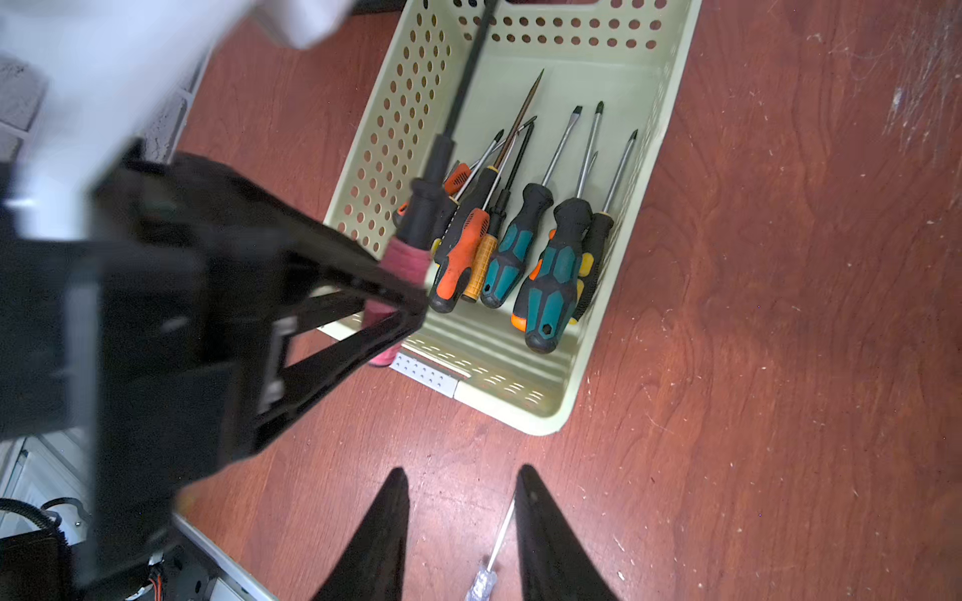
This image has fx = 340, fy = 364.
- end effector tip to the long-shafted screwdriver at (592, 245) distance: 205 millimetres
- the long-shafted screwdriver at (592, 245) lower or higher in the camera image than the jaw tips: higher
